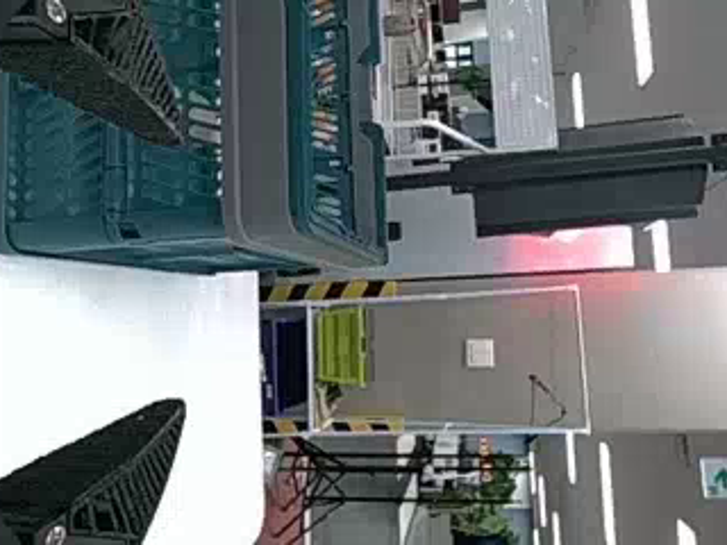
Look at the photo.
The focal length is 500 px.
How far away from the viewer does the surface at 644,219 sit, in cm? The depth is 156.4 centimeters.
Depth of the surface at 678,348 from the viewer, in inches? About 81.2 inches from the camera.
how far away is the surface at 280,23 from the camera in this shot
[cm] I'd say 32.6 centimeters.
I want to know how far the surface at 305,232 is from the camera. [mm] 330 millimeters from the camera.
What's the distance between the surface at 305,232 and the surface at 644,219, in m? The distance is about 1.566 meters.
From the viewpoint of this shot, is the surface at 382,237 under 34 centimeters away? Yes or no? No
